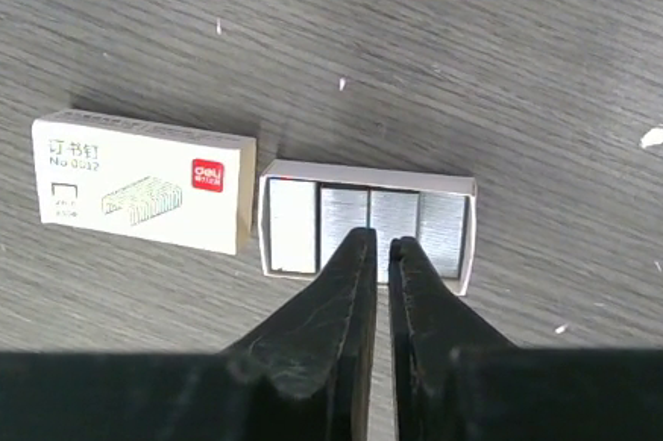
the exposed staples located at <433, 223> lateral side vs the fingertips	right
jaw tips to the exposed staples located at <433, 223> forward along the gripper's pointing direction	1.7 centimetres
